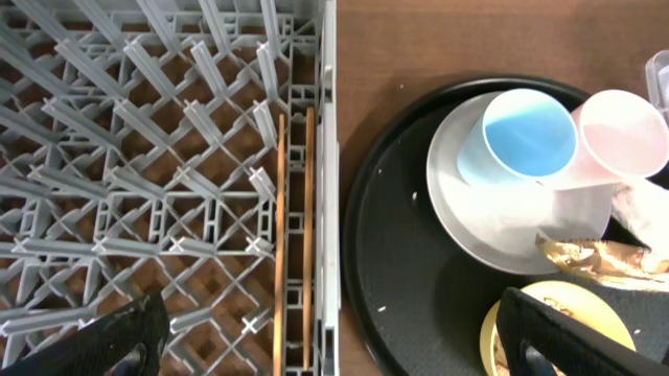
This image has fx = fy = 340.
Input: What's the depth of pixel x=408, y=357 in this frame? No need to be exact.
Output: 0.31 m
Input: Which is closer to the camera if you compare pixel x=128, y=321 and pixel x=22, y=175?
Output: pixel x=128, y=321
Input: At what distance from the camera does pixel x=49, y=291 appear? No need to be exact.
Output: 0.29 m
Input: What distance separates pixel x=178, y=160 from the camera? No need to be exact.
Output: 0.34 m
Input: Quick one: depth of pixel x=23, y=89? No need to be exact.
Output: 0.34 m
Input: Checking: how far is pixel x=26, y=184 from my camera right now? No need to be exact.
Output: 0.29 m
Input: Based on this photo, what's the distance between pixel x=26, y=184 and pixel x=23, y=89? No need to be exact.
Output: 0.12 m
